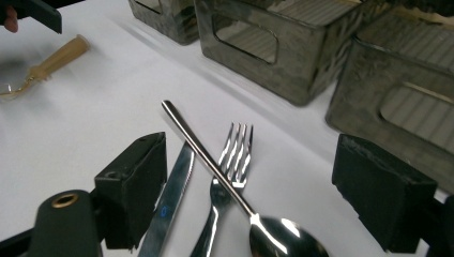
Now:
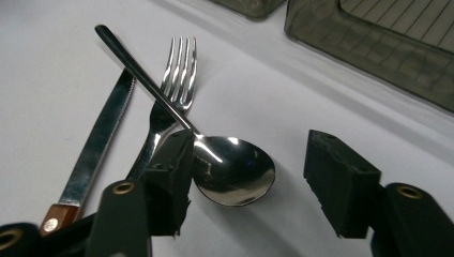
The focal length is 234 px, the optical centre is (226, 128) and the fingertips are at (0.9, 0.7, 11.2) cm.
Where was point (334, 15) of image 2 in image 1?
[373, 117]
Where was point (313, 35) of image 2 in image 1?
[351, 126]
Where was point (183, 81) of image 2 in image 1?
[239, 162]
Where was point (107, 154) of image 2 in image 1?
[173, 225]
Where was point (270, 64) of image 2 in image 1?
[313, 149]
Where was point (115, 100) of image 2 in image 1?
[178, 171]
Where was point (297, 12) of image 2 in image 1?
[337, 105]
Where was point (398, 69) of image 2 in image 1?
[433, 167]
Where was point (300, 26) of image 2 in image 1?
[339, 116]
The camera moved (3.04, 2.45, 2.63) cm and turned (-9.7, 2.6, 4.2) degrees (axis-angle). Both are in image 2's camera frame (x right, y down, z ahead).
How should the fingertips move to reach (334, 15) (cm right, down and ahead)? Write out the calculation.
In image 1: (373, 117)
Lens distortion: small
With the camera's turn undone = (373, 117) rotated by (9.7, -2.6, -4.2) degrees = (360, 67)
Parallax in y = 67 - 15 = 52 px
Pixels from centre = 67 - 128 = -61 px
Depth = (focal length * move down - pixels from centre * move ahead) / parallax = (234 * 2.45 - (-61) * 2.63) / 52 = (573.3 - (-160.43)) / 52 = 733.73 / 52 = 14.1 cm
Right of the camera = (x - centre x) * depth / focal length = (334 - 226) * 14.1 / 234 = 6.5 cm
Down from the camera = (y - centre y) * depth / focal length = (15 - 128) * 14.1 / 234 = -6.8 cm
Offset = (right, down, depth) - fingertips = (6.5, -6.8, 14.1) - (0.9, 0.7, 11.2) = (5.6, -7.5, 2.9) cm
Would closing now pinch that exact spot? no
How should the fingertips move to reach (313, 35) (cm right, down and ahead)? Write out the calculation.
In image 1: (351, 126)
Lens distortion: small
With the camera's turn undone = (351, 126) rotated by (9.7, -2.6, -4.2) degrees = (338, 78)
Parallax in y = 78 - 35 = 43 px
Pixels from centre = 78 - 128 = -50 px
Depth = (focal length * move down - pixels from centre * move ahead) / parallax = (234 * 2.45 - (-50) * 2.63) / 43 = (573.3 - (-131.5)) / 43 = 704.8 / 43 = 16.4 cm
Right of the camera = (x - centre x) * depth / focal length = (313 - 226) * 16.4 / 234 = 6.1 cm
Down from the camera = (y - centre y) * depth / focal length = (35 - 128) * 16.4 / 234 = -6.5 cm
Offset = (right, down, depth) - fingertips = (6.1, -6.5, 16.4) - (0.9, 0.7, 11.2) = (5.2, -7.2, 5.2) cm
Would closing now pinch that exact spot? no
